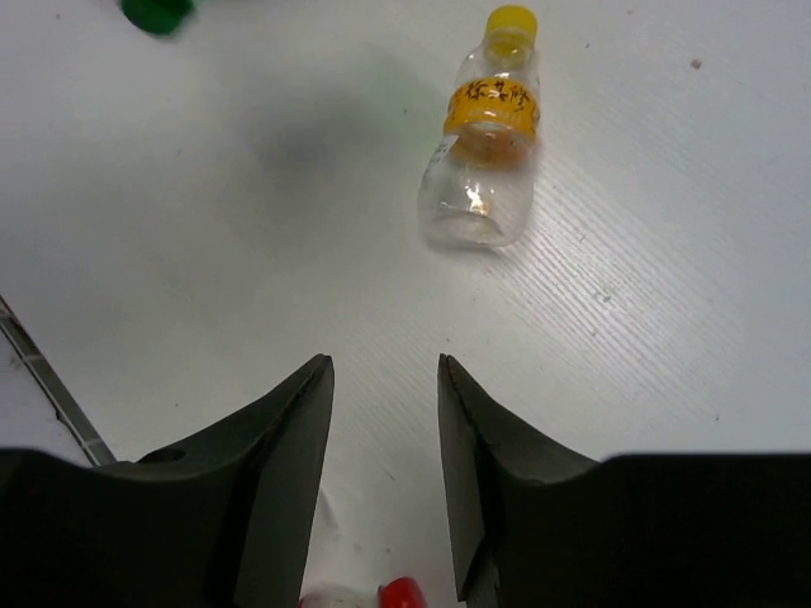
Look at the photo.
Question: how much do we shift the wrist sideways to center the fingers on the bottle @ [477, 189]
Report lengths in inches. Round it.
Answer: 2 to the right

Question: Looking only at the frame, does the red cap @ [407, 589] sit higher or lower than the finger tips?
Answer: lower

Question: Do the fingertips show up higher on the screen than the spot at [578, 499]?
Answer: yes

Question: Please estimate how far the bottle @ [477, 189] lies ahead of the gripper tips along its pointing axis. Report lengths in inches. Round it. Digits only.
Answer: 6

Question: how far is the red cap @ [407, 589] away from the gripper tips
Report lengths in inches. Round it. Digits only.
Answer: 8

